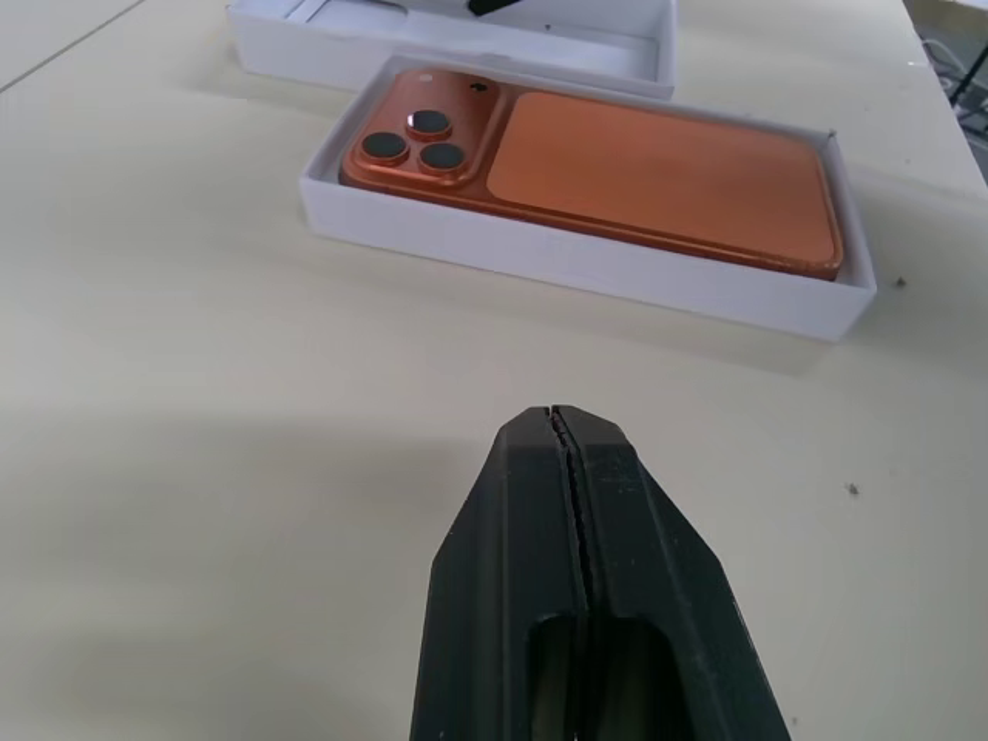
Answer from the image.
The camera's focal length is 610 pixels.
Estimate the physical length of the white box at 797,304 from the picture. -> 17.1 cm
